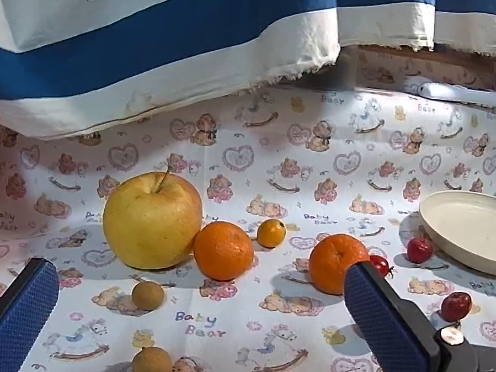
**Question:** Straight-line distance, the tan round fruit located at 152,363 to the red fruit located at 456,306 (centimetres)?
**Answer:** 21.9 cm

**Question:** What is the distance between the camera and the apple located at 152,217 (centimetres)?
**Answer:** 25.9 cm

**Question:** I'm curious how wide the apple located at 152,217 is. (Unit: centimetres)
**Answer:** 8.3 cm

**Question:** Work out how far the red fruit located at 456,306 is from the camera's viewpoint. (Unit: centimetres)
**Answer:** 18.2 cm

